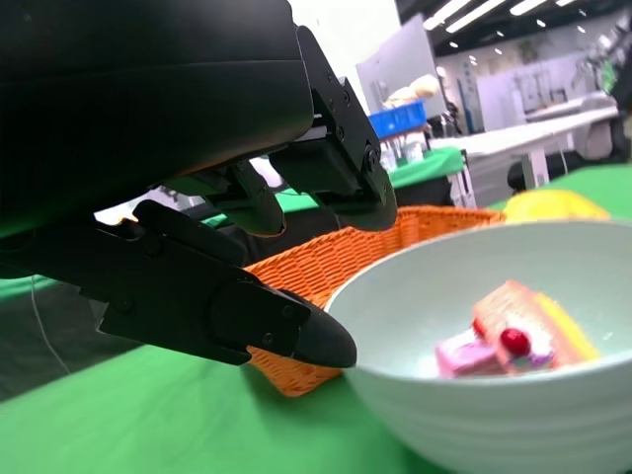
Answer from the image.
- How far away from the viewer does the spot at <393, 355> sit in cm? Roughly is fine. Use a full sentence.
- The z-distance from the camera to the spot at <393, 355> is 28 centimetres.
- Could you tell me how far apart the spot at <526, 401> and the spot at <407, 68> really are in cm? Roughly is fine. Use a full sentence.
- The Euclidean distance from the spot at <526, 401> to the spot at <407, 68> measures 153 centimetres.
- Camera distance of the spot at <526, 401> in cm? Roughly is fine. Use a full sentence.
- The z-distance from the camera to the spot at <526, 401> is 13 centimetres.
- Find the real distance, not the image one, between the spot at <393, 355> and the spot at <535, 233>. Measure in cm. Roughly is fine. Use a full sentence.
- The distance separating the spot at <393, 355> and the spot at <535, 233> is roughly 14 centimetres.
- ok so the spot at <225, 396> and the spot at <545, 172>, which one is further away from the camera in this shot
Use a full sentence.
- Between the spot at <225, 396> and the spot at <545, 172>, the greater distance from the camera belongs to the spot at <545, 172>.
